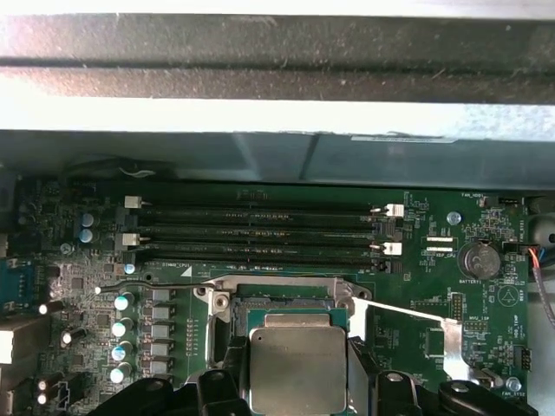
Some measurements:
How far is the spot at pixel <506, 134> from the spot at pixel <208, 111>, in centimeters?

4.7 cm

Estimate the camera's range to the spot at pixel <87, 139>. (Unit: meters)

0.130 m

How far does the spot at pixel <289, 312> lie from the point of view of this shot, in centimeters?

15.2 cm

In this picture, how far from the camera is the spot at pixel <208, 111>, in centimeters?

5.4 cm

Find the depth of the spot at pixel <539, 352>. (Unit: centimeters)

20.9 cm

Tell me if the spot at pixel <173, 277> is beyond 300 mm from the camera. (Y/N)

N

